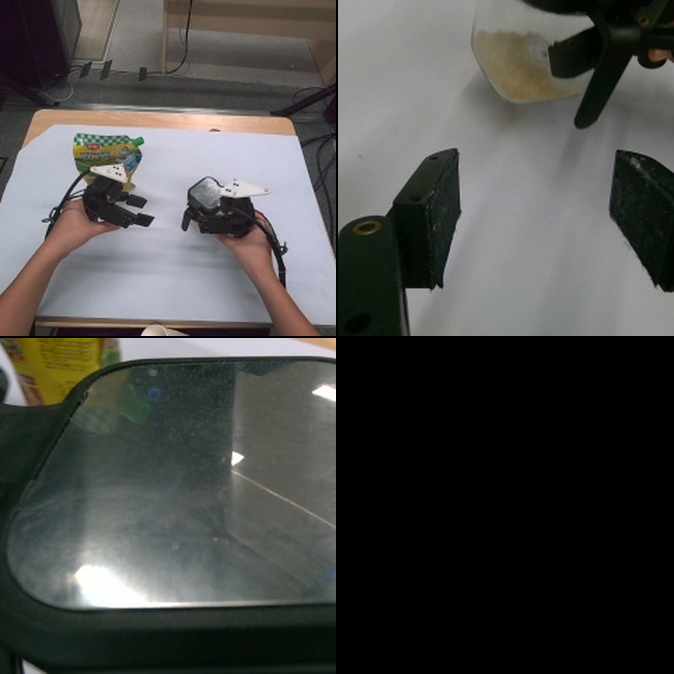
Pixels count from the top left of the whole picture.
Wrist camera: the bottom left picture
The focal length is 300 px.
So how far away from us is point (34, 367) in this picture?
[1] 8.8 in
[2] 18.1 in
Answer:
1
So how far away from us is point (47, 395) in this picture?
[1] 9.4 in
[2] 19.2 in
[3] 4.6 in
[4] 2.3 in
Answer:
1
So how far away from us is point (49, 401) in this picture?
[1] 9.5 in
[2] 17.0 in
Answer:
1
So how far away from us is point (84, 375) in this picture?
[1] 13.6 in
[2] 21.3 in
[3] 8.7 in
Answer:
3
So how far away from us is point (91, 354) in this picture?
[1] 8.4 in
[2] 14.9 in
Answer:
1
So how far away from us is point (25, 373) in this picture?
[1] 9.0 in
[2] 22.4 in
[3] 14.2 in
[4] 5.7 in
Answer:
1
